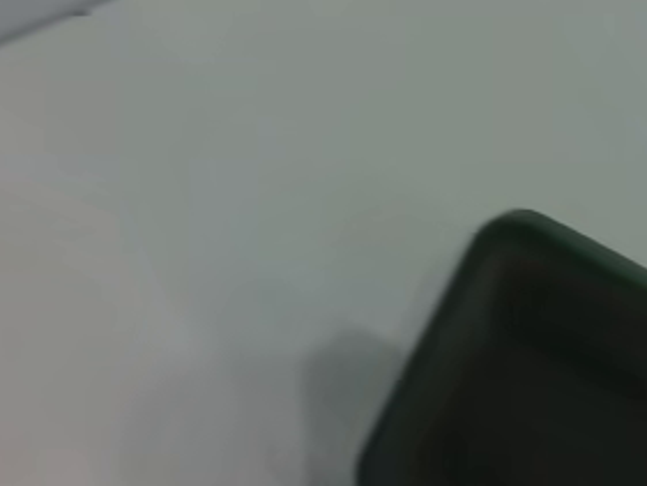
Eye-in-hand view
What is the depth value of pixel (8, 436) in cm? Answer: 27.6 centimeters
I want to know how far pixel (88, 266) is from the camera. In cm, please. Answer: 30.5 centimeters
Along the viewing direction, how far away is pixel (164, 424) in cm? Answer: 28.4 centimeters
